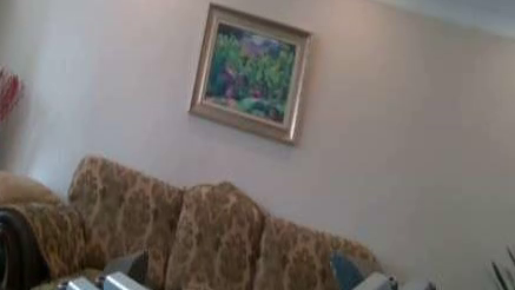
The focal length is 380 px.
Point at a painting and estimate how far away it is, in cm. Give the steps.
Pixel: (252, 64)
Endpoints: (199, 63), (302, 84)
Apparent size = sqrt((302 - 199)^2 + (84 - 63)^2) = 105 px
True size ≈ 77.8 cm
Depth = focal length * true size / apparent size = 380 * 77.8 / 105 = 281.6 cm
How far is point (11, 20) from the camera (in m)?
3.03
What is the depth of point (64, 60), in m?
2.97
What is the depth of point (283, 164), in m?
2.82
